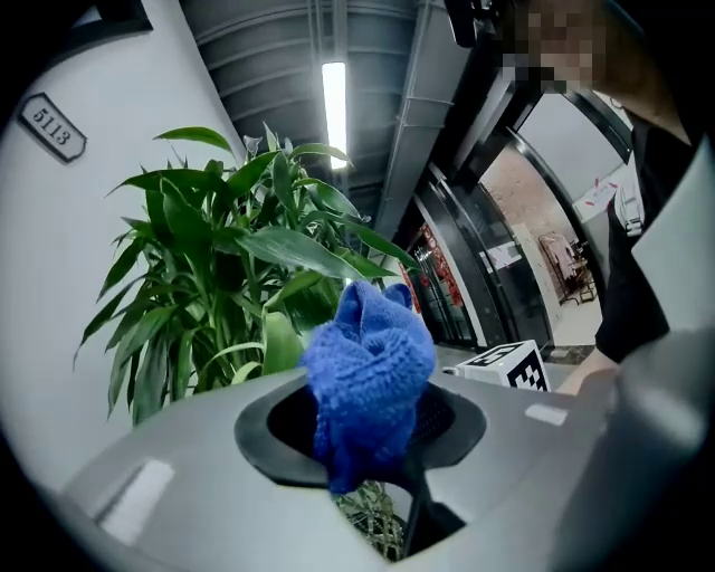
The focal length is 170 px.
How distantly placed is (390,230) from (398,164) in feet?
6.247

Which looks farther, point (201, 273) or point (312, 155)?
point (312, 155)

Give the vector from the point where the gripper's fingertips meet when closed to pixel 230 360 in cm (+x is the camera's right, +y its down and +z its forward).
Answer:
(-20.4, 6.9, 10.4)

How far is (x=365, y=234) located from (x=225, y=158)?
5.020 feet

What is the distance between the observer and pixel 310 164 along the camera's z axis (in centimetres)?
194.1

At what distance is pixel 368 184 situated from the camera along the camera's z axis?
8.601 ft

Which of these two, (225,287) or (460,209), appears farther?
(460,209)

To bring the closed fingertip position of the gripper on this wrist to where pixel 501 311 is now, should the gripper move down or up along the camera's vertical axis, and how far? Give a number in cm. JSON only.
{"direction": "down", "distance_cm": 26.3}

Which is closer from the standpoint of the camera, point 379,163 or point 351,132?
point 351,132

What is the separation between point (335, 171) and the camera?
2144 millimetres

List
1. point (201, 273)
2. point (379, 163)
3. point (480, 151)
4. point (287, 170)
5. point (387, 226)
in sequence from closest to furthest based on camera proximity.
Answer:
point (201, 273), point (287, 170), point (480, 151), point (379, 163), point (387, 226)

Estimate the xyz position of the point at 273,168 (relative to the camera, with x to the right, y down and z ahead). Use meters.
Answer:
(-0.146, -0.201, 0.245)

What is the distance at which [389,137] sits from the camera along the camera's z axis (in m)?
1.843

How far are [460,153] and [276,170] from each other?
269.0 cm

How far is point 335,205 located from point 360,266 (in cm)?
14.5

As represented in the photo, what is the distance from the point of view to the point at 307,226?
286mm

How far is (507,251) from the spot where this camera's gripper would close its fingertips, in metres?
2.494

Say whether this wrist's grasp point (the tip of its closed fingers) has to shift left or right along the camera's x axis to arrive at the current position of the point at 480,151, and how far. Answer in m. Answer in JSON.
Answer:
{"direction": "right", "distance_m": 1.541}

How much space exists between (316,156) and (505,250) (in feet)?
8.822

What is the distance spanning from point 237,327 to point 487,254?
6.906 ft

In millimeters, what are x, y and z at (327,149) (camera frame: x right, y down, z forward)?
(-51, -239, 254)

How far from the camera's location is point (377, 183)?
2650mm

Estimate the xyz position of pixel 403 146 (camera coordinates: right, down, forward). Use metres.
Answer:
(0.579, -1.650, 1.682)

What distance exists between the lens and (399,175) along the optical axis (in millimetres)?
2170

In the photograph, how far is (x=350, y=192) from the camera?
2.685 metres

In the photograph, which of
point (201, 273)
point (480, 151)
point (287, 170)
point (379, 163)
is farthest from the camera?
point (379, 163)

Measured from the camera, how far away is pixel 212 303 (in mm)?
216
